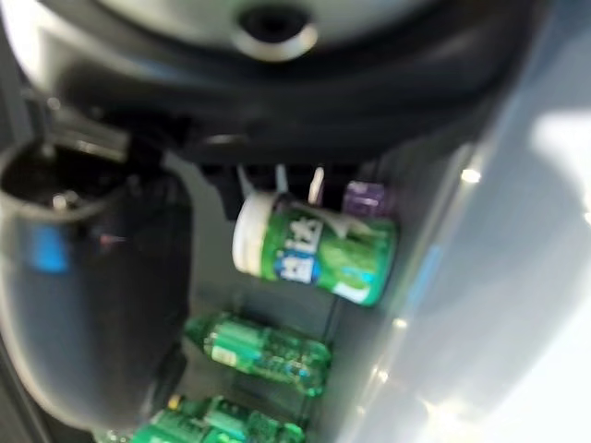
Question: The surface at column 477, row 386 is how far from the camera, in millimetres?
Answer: 78 mm

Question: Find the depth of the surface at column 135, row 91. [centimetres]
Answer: 4.9 cm

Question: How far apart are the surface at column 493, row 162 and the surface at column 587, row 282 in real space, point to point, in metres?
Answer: 0.032 m

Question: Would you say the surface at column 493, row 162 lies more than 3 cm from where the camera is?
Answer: yes

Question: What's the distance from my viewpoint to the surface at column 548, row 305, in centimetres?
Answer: 6.3 cm

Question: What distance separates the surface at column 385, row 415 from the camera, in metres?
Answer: 0.108 m

